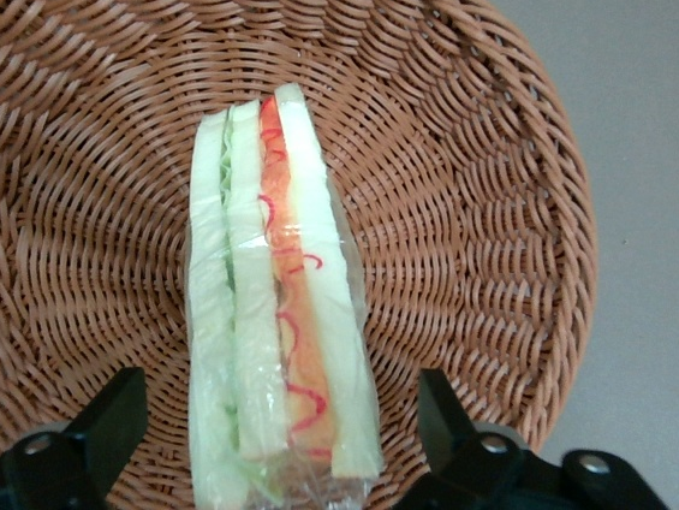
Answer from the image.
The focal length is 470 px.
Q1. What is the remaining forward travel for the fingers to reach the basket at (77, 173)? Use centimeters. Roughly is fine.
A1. 6 centimeters

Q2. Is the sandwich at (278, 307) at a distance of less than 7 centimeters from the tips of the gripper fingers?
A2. Yes

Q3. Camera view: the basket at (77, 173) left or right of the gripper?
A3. Left

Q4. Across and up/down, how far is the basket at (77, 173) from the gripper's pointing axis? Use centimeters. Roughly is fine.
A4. Left by 10 centimeters, up by 7 centimeters

